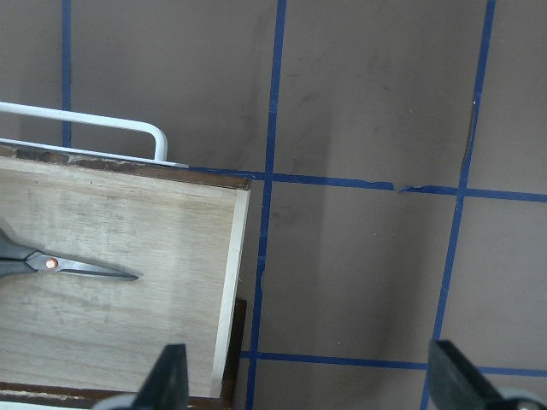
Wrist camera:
Looking down the gripper's axis, the fingertips are behind the scissors at (18, 258) by 0.201 m.
Relative to the end effector, the scissors at (18, 258) falls on the left.
